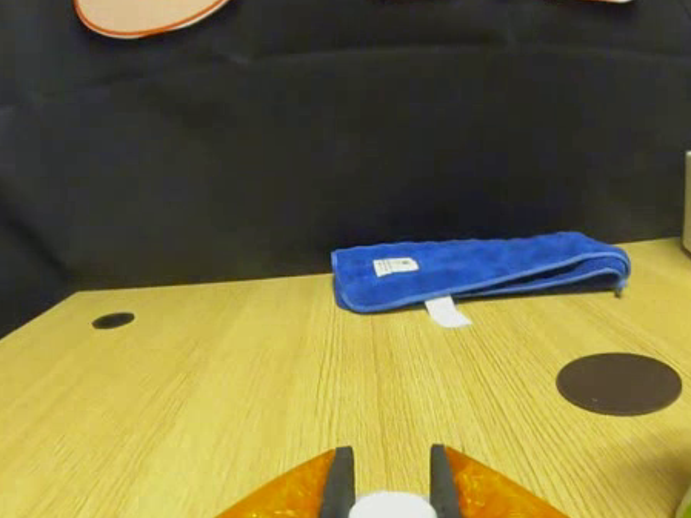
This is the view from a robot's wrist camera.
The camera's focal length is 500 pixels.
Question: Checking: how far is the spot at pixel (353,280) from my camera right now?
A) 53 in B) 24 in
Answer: B

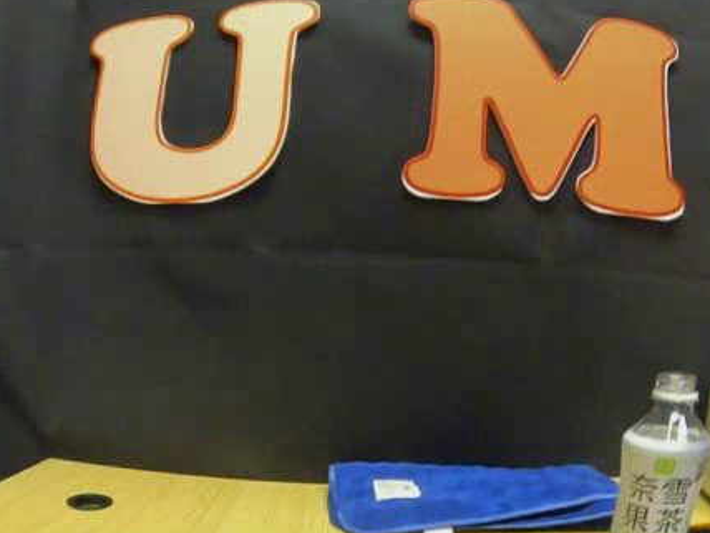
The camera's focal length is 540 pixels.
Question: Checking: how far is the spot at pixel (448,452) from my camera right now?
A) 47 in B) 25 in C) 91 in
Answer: B

